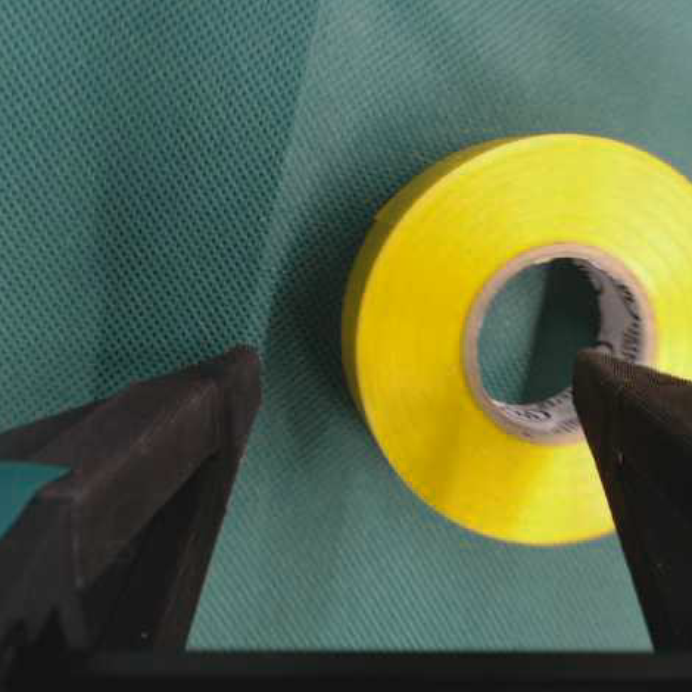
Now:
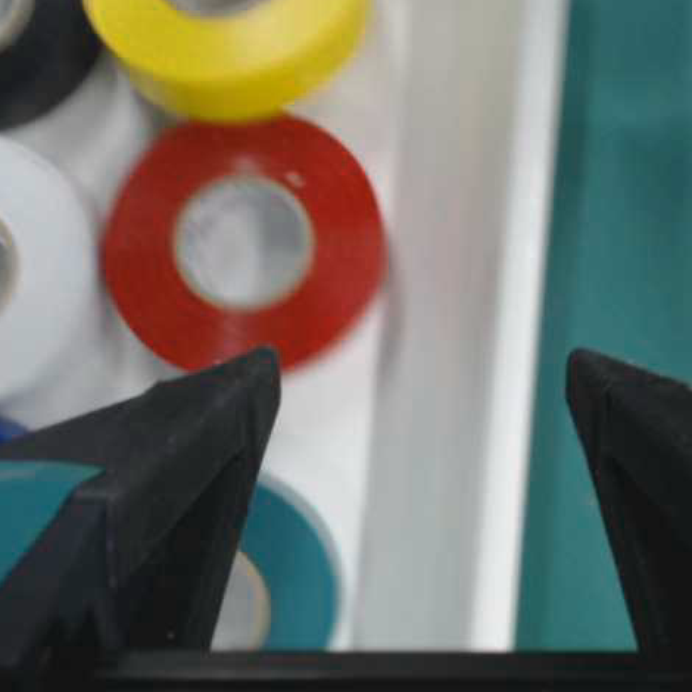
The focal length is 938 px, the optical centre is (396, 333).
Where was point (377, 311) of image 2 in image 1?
out of view
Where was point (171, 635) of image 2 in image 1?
on the gripper
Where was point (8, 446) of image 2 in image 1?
on the gripper
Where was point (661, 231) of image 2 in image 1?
out of view
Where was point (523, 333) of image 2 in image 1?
out of view
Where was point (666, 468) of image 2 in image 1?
on the gripper
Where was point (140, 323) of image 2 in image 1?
out of view
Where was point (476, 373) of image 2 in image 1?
out of view
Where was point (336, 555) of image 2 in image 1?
out of view
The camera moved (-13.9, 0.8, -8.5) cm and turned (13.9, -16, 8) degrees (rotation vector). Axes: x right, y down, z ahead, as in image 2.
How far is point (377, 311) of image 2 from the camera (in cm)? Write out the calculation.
In image 1: out of view, so can't triangulate
Estimated depth ≈ 26.1 cm
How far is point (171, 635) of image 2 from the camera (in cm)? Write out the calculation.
In image 1: it moves with the camera, so can't triangulate
Estimated depth ≈ 12.3 cm
